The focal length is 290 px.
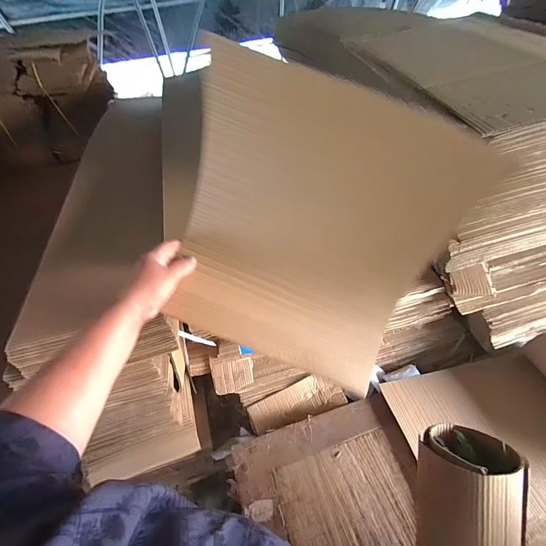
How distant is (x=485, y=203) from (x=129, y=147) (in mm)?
1112

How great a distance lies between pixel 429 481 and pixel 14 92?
2.253m

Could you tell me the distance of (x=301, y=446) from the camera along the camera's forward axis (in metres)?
0.750

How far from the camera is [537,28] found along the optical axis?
0.676 metres

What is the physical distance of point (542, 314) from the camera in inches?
31.54

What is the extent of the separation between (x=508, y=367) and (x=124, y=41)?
2.935 m

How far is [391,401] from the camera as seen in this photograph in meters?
0.810

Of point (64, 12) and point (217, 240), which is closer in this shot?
point (217, 240)

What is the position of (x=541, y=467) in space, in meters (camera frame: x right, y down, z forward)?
(0.633, 0.458, 0.683)

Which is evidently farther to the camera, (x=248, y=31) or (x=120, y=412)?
(x=248, y=31)

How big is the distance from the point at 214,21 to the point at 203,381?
2401 mm

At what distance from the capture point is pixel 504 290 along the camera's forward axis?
0.775 m

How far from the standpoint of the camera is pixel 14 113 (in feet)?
5.108

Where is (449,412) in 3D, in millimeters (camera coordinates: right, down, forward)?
(468, 371, 769)

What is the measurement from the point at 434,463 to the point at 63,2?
2.879 meters

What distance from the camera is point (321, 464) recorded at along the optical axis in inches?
28.27

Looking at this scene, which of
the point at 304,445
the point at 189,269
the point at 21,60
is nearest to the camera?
the point at 189,269

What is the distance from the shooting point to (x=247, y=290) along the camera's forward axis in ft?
1.485

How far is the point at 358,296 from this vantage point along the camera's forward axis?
1.441 ft

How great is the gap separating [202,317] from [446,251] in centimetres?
57.6

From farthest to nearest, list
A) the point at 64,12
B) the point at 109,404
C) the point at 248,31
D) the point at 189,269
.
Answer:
the point at 248,31, the point at 64,12, the point at 109,404, the point at 189,269

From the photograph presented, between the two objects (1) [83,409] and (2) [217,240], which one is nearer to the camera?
(1) [83,409]

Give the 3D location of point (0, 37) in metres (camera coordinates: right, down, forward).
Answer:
(-1.735, -1.498, 1.841)
